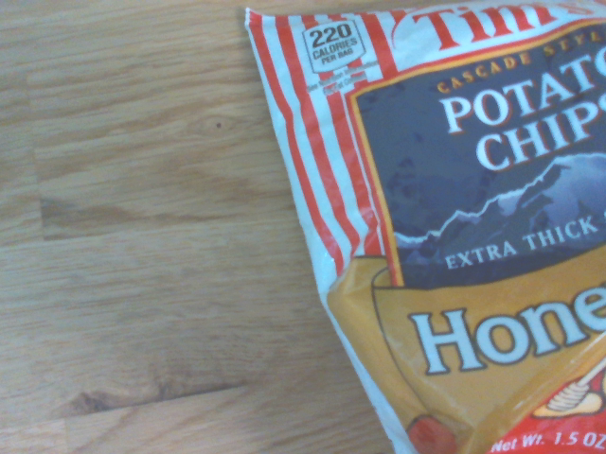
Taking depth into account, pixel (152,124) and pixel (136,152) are 0.010m apart.
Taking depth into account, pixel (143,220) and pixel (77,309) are 0.033m apart.
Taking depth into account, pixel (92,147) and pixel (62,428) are 0.084m apart.
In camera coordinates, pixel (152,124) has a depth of 0.183m.
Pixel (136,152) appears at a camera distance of 0.181m.
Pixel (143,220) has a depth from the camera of 0.179m.
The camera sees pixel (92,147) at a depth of 0.179m.
